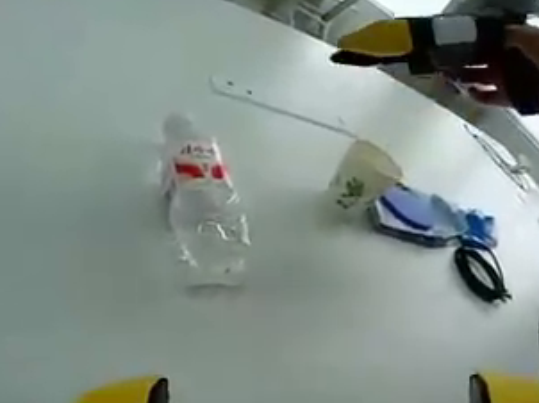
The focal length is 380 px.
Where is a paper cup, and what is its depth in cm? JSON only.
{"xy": [370, 173], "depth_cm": 42.2}
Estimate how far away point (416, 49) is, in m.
0.25
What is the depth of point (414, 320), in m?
0.39
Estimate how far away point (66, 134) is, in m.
0.29
